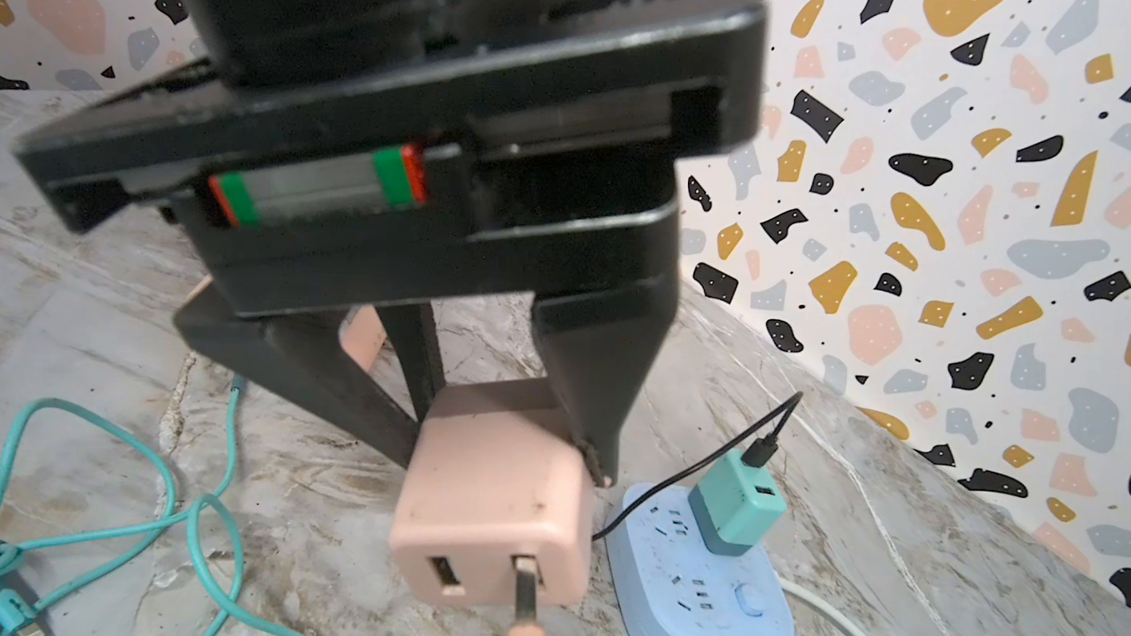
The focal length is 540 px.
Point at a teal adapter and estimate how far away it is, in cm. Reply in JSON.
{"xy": [738, 506], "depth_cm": 29.4}
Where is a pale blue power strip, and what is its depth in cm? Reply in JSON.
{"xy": [701, 602], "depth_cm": 28.7}
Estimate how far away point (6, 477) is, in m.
0.18
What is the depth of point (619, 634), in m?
0.29
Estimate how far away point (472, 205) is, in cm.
6.7
